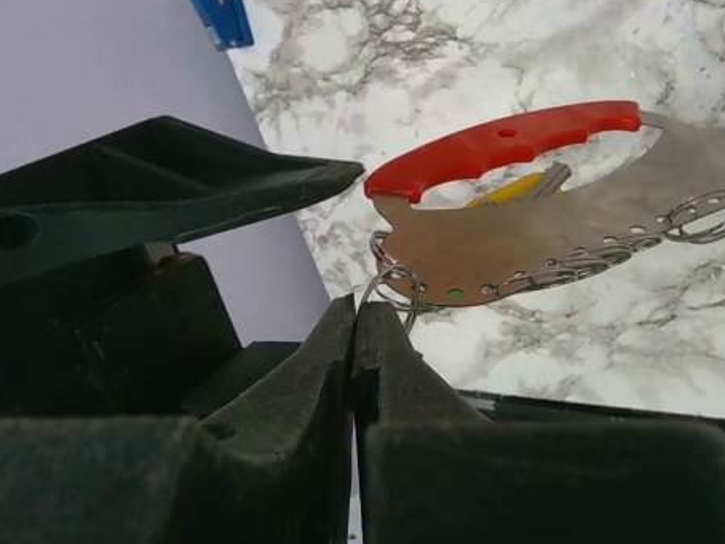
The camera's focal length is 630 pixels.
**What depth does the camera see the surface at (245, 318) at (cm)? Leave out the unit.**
75.2

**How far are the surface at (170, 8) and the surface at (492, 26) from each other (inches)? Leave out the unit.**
19.0

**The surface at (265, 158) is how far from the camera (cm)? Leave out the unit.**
16.9

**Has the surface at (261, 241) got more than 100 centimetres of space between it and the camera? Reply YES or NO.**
NO.

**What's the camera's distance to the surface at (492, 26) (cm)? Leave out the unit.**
40.2

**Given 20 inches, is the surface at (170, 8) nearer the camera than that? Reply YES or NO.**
NO.

